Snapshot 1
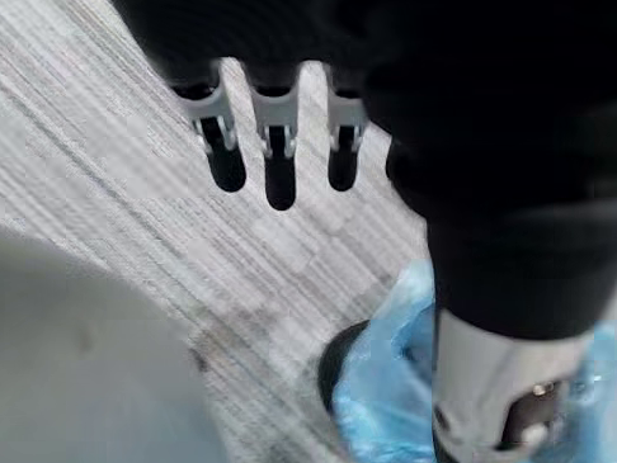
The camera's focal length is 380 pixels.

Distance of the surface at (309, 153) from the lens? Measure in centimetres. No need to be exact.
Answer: Estimated at 66cm.
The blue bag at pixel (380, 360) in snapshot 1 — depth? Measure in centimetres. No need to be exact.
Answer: Looks like 31cm.
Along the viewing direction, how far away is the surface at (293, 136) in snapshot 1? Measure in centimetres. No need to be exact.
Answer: Around 16cm.
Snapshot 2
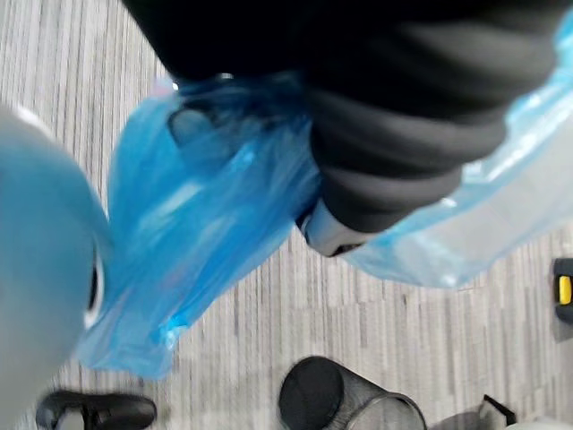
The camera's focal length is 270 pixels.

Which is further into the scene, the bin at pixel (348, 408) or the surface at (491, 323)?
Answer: I'd go with the surface at (491, 323).
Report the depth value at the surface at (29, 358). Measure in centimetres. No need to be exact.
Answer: The camera is 9cm from the surface at (29, 358).
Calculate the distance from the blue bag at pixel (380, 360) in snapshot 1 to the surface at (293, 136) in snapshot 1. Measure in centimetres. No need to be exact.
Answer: About 22cm.
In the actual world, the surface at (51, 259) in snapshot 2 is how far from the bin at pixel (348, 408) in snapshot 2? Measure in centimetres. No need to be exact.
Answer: 59cm
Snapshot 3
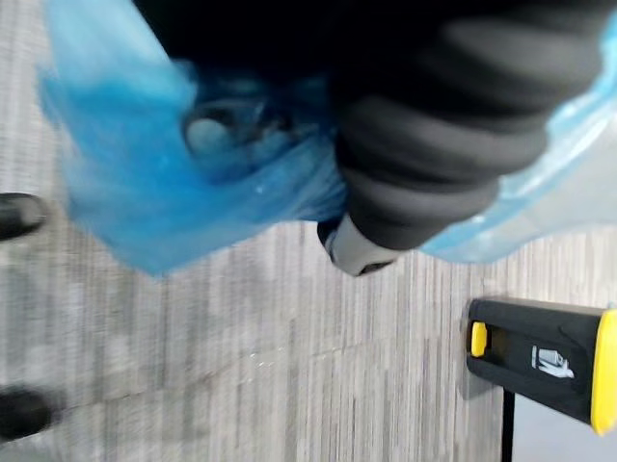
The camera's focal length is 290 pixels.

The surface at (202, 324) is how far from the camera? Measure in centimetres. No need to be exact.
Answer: Estimated at 59cm.
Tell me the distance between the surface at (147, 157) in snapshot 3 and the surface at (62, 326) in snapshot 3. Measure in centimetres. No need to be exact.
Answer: It's about 55cm.
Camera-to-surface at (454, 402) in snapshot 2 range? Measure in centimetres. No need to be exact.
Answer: The depth is 93cm.
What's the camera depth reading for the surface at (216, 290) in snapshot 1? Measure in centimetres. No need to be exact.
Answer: 55cm.
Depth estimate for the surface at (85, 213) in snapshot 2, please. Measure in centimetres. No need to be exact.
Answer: Close to 10cm.
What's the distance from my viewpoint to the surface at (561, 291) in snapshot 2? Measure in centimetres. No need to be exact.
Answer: 119cm or so.
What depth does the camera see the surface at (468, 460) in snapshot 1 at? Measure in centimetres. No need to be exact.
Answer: Maybe 8cm.
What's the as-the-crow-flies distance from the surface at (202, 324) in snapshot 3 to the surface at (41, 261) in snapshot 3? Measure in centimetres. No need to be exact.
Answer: Estimated: 28cm.
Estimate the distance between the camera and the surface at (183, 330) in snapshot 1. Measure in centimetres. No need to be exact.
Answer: Maybe 52cm.
